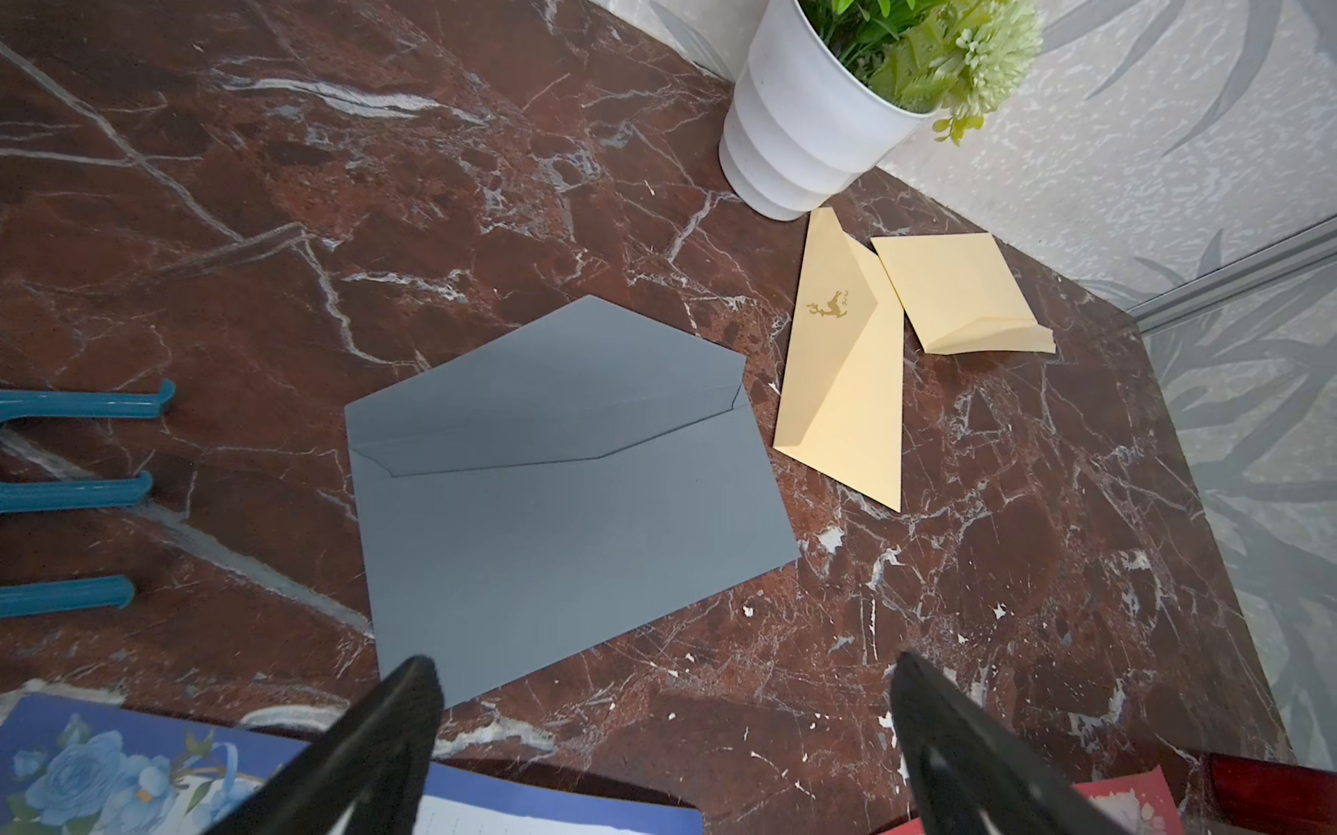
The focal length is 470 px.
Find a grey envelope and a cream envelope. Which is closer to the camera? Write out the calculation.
Grey envelope: pixel (564, 479), depth: about 23.9 cm
Cream envelope: pixel (838, 427), depth: about 33.4 cm
Depths: 23.9 < 33.4
Answer: grey envelope
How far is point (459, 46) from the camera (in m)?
0.305
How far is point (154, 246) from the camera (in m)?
0.200
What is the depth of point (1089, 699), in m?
0.354
